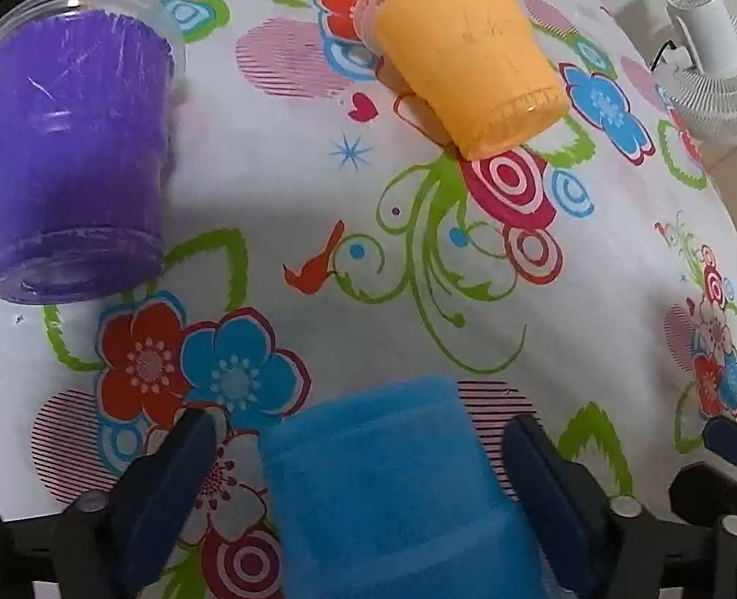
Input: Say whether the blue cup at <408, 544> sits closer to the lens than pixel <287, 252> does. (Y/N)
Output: Y
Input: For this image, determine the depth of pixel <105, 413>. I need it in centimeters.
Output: 11.4cm
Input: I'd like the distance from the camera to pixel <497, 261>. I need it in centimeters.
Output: 16.8cm
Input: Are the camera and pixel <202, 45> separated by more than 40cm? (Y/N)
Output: N
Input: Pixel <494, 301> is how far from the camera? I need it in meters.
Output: 0.161m
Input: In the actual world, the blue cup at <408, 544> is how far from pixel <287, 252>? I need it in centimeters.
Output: 10.2cm
